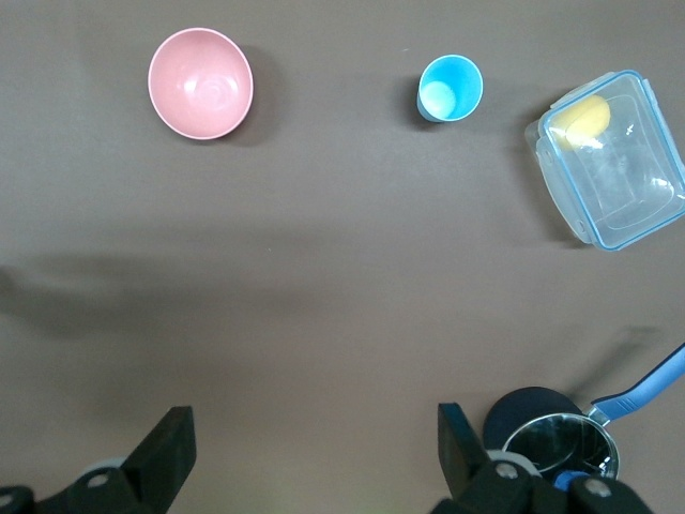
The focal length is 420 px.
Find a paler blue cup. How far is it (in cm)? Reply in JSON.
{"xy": [451, 85], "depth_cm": 55.5}
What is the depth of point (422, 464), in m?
0.67
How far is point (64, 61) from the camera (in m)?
0.56
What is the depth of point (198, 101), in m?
0.56
